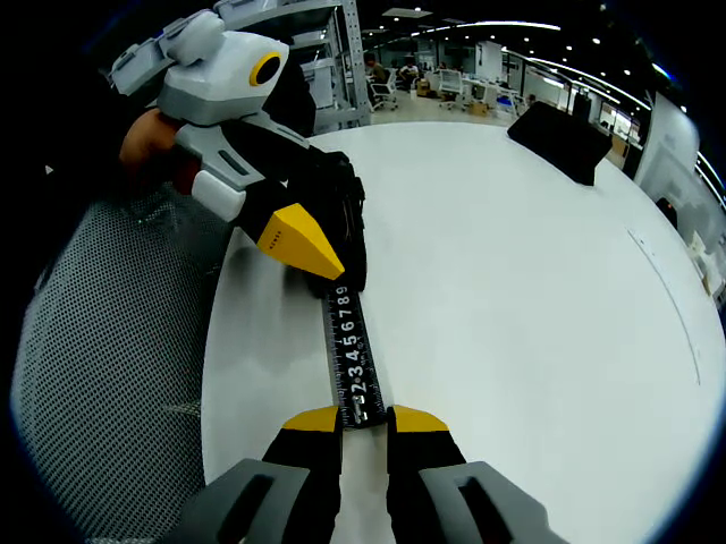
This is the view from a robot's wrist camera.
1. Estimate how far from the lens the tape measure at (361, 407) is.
The camera is separated from the tape measure at (361, 407) by 4 inches.
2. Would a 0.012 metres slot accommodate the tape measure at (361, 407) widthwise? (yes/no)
No
